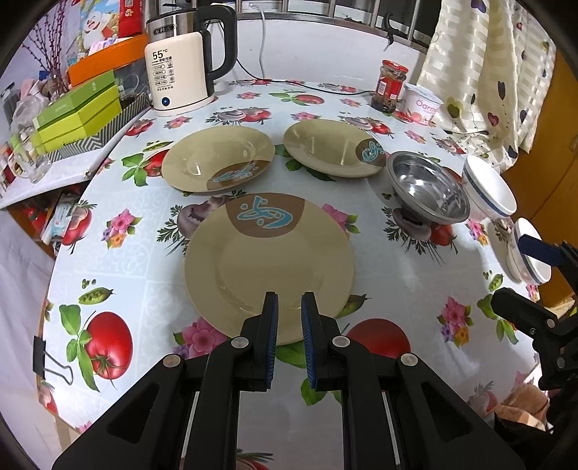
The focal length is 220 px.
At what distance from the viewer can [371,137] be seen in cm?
30.8

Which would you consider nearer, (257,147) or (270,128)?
(257,147)

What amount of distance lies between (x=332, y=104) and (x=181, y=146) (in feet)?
1.131

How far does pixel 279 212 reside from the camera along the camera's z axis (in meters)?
0.223

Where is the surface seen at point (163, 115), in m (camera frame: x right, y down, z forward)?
(-0.264, -0.271, 0.361)

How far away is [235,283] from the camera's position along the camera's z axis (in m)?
0.185

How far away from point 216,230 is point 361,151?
23.6 centimetres

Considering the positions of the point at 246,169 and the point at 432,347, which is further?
the point at 246,169

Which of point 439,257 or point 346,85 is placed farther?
point 346,85

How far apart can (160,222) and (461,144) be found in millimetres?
804

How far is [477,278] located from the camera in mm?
205

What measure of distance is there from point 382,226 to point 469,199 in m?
0.159

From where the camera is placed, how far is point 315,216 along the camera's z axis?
219mm

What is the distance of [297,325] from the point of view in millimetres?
163

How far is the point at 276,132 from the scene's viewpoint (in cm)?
32.5

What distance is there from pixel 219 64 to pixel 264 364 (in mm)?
792

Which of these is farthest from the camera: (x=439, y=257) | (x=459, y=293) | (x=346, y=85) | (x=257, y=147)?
(x=346, y=85)

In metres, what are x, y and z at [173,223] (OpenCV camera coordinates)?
(-0.122, -0.020, 0.217)

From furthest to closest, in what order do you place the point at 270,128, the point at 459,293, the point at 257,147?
the point at 270,128
the point at 257,147
the point at 459,293

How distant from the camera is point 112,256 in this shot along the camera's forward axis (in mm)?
189

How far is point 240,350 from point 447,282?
0.235m

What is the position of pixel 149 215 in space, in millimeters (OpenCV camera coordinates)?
(-160, -32, 221)

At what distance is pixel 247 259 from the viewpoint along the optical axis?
7.82 inches
